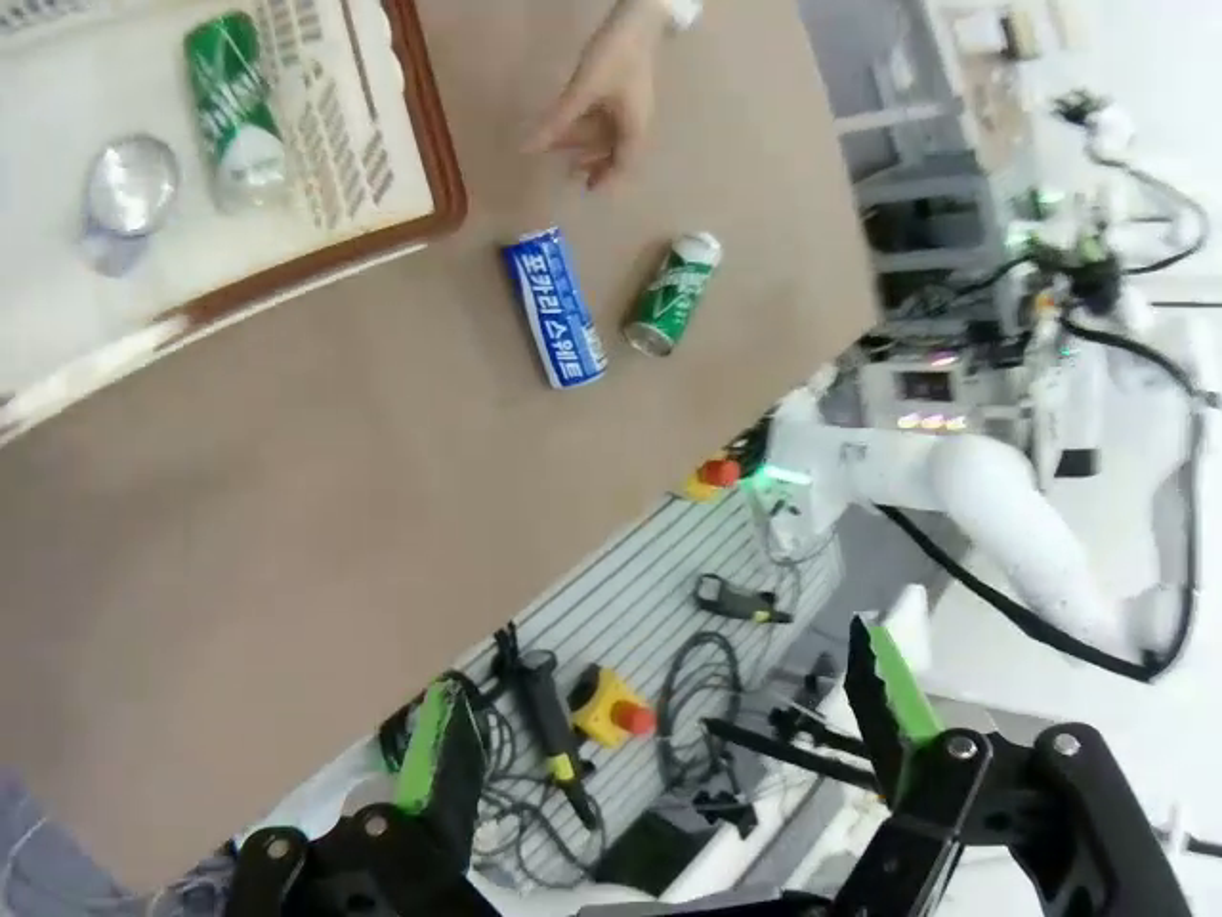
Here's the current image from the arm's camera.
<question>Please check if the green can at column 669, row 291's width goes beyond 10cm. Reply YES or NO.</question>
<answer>NO</answer>
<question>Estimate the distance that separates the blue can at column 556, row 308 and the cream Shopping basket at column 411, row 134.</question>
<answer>Roughly 26.5cm in a straight line.</answer>
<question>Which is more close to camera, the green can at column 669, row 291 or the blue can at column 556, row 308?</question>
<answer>Going with the blue can.</answer>
